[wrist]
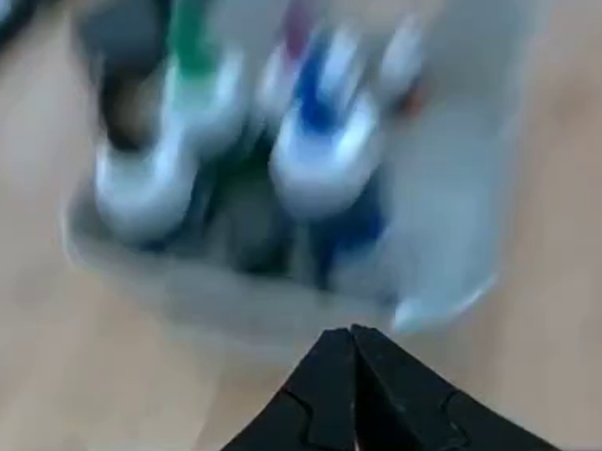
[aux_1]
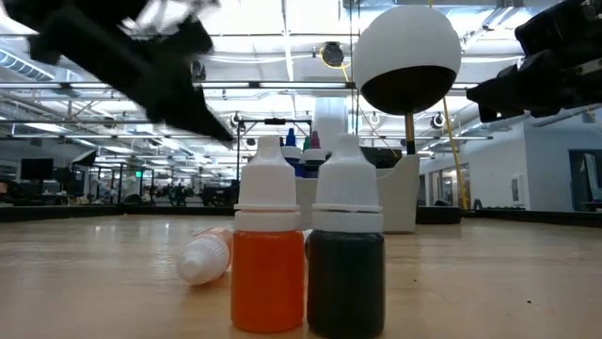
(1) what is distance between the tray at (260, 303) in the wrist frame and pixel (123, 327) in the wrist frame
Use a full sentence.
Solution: The estimated distance from pixel (123, 327) in the wrist frame to the tray at (260, 303) in the wrist frame is 11.3 cm.
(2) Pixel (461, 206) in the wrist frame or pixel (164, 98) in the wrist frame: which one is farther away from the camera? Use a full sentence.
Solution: From the camera's viewpoint, the farther of pixel (461, 206) in the wrist frame and pixel (164, 98) in the wrist frame is pixel (461, 206) in the wrist frame.
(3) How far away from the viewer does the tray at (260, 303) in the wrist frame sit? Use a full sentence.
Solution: The depth of the tray at (260, 303) in the wrist frame is 14.8 cm.
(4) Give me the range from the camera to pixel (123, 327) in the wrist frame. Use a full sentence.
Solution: As far as I can tell, pixel (123, 327) in the wrist frame is 23.4 cm from the camera.
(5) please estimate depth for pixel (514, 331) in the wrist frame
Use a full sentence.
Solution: The picture puts pixel (514, 331) in the wrist frame at a depth of 20.2 cm.
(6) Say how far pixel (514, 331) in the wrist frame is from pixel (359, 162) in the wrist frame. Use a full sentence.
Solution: The real-world distance between pixel (514, 331) in the wrist frame and pixel (359, 162) in the wrist frame is approximately 10.9 cm.
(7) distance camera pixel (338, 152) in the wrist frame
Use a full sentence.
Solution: In camera coordinates, pixel (338, 152) in the wrist frame has a depth of 13.7 cm.
